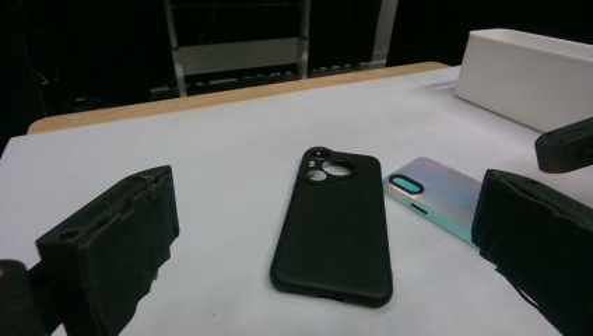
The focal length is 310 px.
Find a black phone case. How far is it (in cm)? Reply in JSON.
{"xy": [330, 263], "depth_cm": 19.7}
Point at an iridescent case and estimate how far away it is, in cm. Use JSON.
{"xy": [427, 185], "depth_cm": 27.5}
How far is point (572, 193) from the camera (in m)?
0.290
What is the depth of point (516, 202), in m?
0.078
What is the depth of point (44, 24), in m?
1.490
